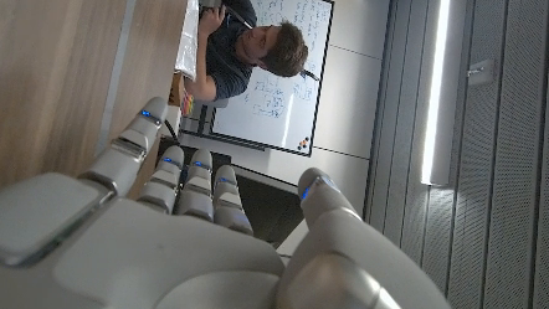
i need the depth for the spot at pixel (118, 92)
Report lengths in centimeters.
~23.3 cm
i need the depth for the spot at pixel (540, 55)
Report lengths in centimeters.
~141.2 cm
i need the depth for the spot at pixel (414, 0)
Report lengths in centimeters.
~234.7 cm
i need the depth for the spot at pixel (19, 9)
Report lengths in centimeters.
~10.5 cm
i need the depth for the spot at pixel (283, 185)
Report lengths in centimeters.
~78.7 cm
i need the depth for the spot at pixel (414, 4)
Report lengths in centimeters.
~233.9 cm
